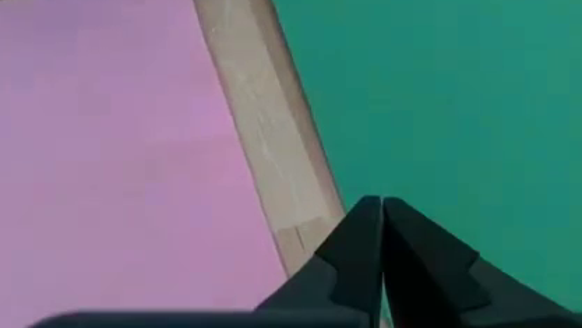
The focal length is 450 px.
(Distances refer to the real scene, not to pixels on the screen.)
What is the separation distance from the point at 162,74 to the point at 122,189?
0.170 feet

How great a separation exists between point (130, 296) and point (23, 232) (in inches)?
1.74

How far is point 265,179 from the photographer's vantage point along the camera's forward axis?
0.19 metres

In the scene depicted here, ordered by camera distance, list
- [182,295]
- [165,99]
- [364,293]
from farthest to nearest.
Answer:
[165,99], [182,295], [364,293]

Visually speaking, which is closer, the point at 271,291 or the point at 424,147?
the point at 271,291

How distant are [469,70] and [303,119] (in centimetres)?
9.3

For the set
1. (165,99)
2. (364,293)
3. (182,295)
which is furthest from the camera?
(165,99)

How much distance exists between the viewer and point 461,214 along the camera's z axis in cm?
19.7

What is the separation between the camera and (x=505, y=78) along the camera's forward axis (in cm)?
22.6

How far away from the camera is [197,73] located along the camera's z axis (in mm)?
204

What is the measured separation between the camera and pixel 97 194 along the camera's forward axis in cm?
18.1

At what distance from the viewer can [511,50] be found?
0.23 m

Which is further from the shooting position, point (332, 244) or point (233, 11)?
point (233, 11)

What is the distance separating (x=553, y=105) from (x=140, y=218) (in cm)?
20.6

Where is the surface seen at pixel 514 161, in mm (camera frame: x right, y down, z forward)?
(108, -1, 210)

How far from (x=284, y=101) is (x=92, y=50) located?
0.271 ft

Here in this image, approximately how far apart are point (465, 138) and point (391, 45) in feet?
0.20

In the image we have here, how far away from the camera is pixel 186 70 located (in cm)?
20.4

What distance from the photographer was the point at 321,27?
221 mm

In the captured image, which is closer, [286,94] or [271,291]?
[271,291]

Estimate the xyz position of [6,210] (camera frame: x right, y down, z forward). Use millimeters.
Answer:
(-100, 16, 176)

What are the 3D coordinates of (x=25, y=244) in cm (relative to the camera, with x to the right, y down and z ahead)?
(-9.2, 2.8, 17.2)

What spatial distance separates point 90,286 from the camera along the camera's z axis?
17.0 centimetres
